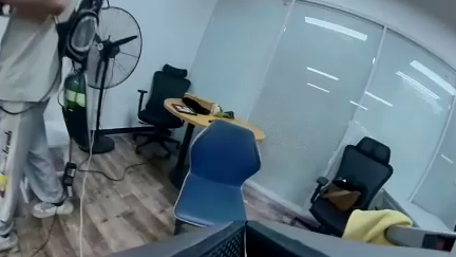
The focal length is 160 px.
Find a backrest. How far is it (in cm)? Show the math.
Location: (225, 153)
Endpoints: (193, 143), (260, 163)
Size in pixels = √((260 − 193)² + (163 − 143)²) = 70 px
Actual size ≈ 43.0 cm
Depth = focal length × actual size ÷ size in pixels = 160 × 43.0 ÷ 70 = 98.3 cm
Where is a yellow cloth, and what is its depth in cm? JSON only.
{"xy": [365, 226], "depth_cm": 18.1}
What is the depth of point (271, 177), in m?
1.853
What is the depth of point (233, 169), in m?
1.009
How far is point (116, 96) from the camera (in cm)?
158.4
